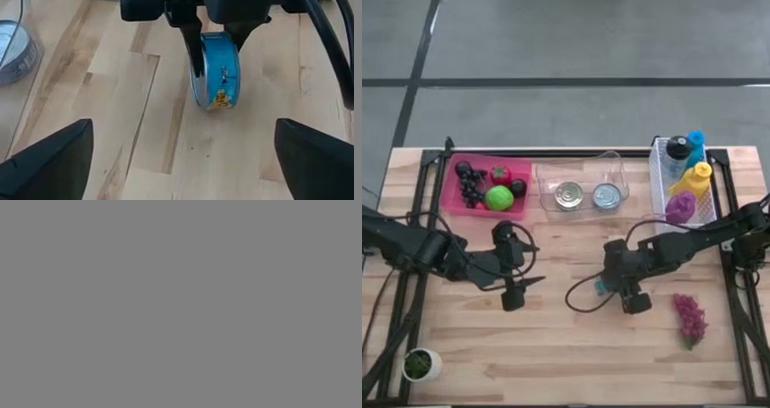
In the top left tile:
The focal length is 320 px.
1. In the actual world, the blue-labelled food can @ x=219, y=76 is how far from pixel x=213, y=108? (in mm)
49 mm
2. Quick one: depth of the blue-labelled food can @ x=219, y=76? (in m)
0.312 m
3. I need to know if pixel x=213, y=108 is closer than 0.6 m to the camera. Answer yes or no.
yes
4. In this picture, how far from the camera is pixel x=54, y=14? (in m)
0.466 m
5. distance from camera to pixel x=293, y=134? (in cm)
9.8 cm
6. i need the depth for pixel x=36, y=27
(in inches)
17.7 in
